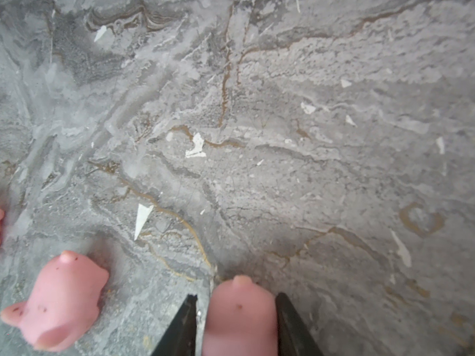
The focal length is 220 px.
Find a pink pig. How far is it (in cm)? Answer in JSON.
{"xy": [53, 319], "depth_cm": 10.6}
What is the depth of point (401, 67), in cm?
9.9
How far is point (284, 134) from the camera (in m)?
0.11
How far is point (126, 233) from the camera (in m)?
0.13
